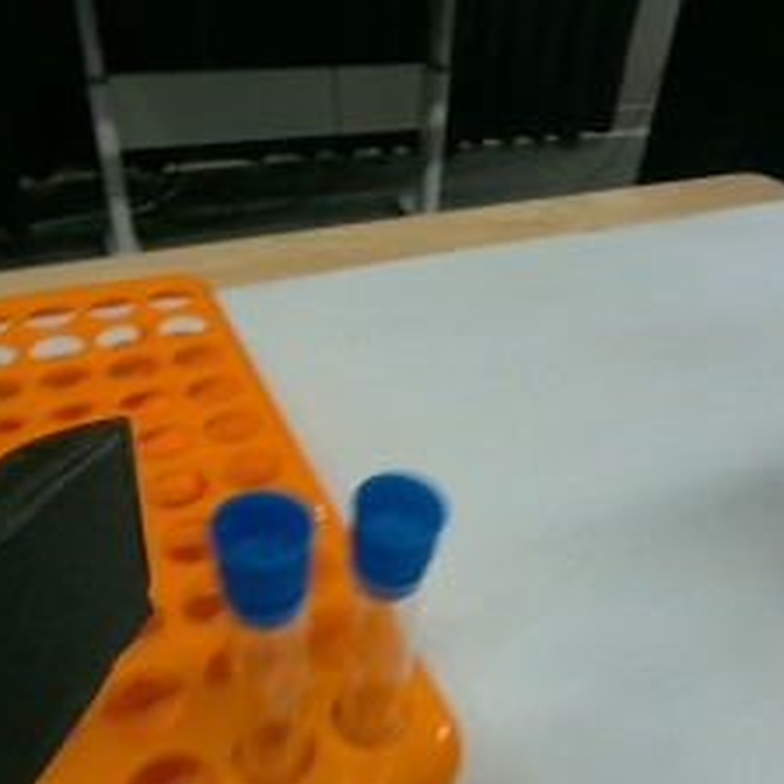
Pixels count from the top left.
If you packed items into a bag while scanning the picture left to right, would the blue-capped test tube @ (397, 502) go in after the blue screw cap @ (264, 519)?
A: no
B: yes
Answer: B
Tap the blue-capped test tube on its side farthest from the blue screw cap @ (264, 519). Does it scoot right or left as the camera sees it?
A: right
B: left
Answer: B
